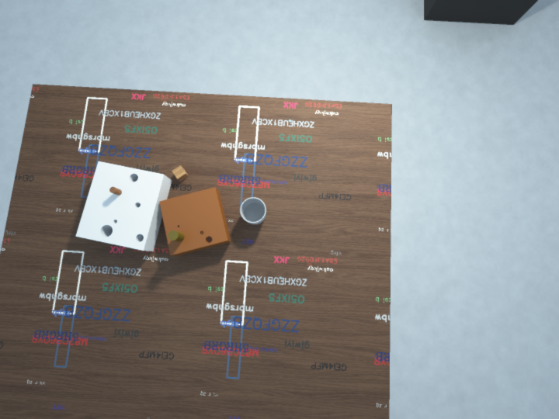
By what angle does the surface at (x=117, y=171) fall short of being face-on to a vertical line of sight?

0°

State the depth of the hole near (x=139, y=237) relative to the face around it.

3 cm

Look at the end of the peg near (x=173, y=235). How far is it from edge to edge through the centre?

2 cm

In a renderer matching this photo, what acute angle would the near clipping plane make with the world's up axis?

81°

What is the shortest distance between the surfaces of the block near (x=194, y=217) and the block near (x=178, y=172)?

5 cm

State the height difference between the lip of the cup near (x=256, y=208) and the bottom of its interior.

5 cm

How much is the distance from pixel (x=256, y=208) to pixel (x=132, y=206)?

26 cm

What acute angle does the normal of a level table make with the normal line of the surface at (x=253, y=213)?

0°

